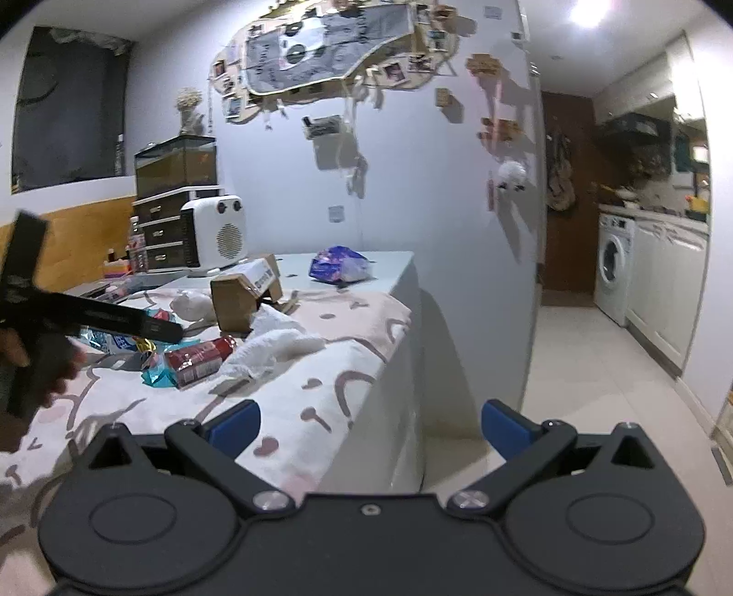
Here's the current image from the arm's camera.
<question>At which pixel can you see the red packet, and how far away, in centimetres?</question>
<answer>(202, 358), 35.8 cm</answer>
<question>Compute the depth of the surface at (471, 365) in camera coordinates. (Unit: centimetres)</question>
<answer>118.5</answer>
<question>Can the camera see the washing machine right now? True or false?</question>
<answer>True</answer>
<question>What's the camera's distance to the surface at (292, 270)? (Unit: centimetres)</question>
<answer>89.8</answer>
<question>How far does the tiled floor at (596, 390) lie from the point of view of this shot? (Unit: centimetres)</question>
<answer>144.6</answer>
